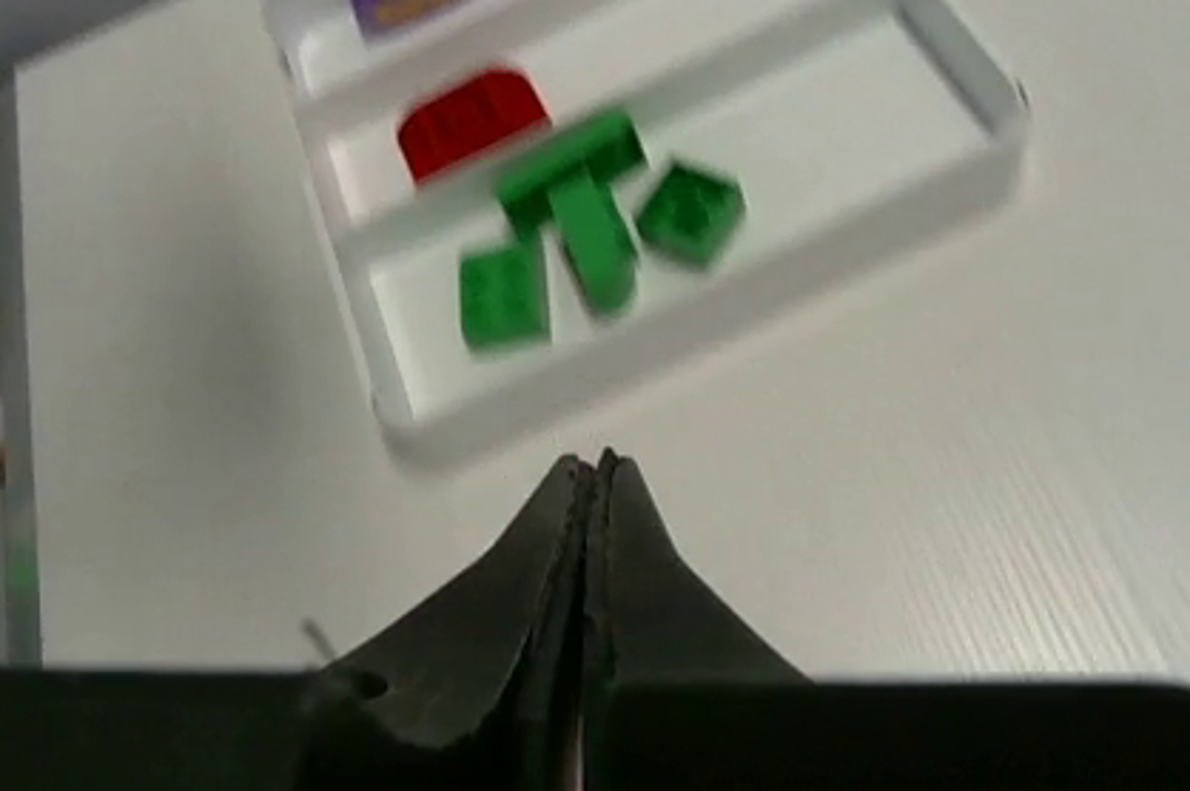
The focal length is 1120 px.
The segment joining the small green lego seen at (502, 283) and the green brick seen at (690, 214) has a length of 79 millimeters.
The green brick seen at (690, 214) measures 36 millimeters across.
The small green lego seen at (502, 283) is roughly 34 millimeters across.
